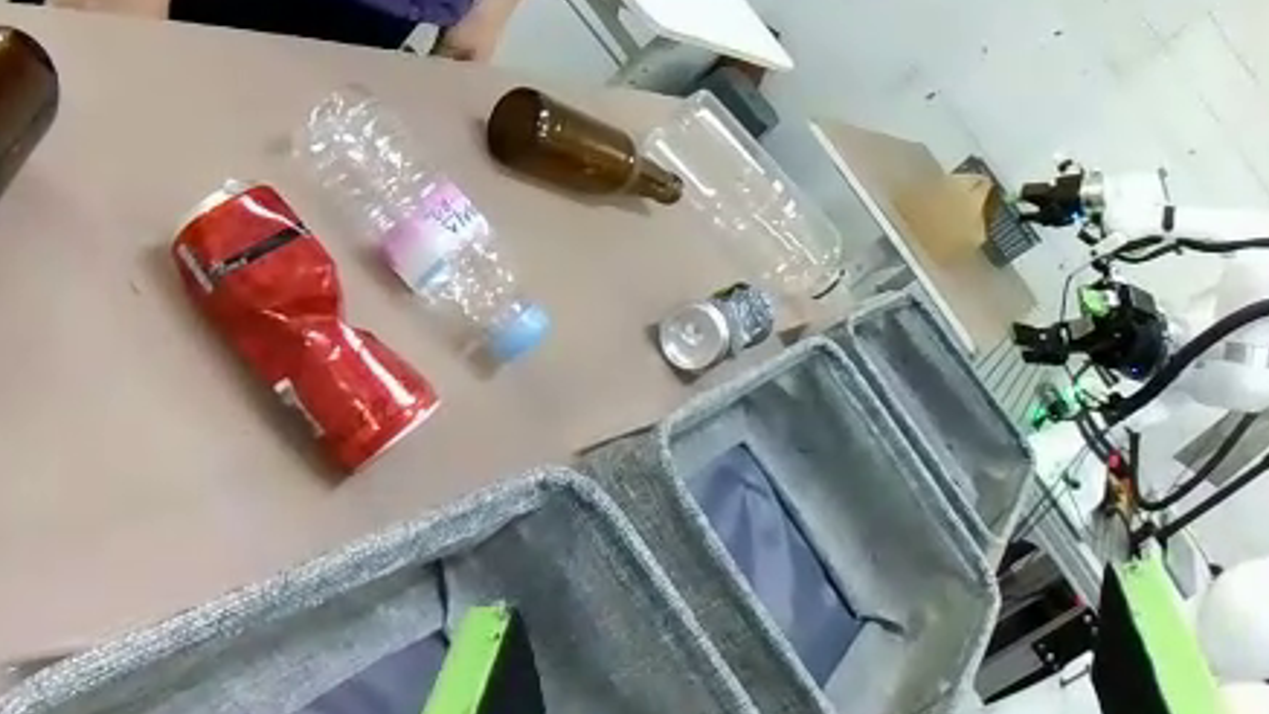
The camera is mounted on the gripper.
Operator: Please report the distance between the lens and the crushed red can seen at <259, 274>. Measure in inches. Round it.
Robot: 16 inches
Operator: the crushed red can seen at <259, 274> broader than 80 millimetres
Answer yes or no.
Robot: No
